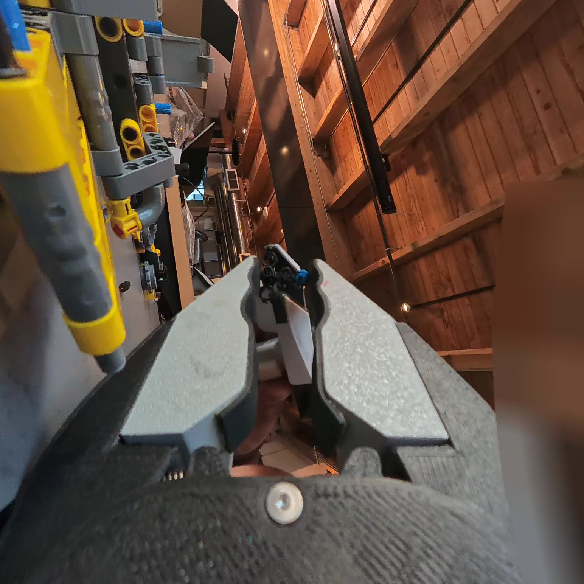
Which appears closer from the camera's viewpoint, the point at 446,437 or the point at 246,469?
the point at 446,437

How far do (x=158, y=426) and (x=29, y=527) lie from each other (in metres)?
0.023

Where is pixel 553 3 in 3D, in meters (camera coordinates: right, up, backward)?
(1.860, 2.055, -2.196)

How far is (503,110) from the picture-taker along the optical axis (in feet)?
8.523

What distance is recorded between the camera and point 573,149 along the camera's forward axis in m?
2.188

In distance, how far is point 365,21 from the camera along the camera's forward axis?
13.012 ft

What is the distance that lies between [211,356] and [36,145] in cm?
5.9

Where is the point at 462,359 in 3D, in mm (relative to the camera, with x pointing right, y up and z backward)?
(1668, -670, -3028)

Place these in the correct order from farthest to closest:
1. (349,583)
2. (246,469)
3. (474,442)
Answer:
1. (246,469)
2. (474,442)
3. (349,583)

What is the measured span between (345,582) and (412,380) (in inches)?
1.76

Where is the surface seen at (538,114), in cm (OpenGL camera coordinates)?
(189.1, 136.3, -236.9)

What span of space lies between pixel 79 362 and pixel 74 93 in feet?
0.263

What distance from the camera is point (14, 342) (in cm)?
6.0

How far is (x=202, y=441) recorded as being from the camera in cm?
6.5

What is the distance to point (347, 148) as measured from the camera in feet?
15.566

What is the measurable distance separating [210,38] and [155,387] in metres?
2.316

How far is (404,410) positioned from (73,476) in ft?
0.222

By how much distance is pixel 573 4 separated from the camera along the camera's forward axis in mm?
2101

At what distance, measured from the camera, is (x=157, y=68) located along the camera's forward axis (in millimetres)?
155

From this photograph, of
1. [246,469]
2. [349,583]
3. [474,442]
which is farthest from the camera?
[246,469]

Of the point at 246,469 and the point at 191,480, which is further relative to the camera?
the point at 246,469

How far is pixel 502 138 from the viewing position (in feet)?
8.640
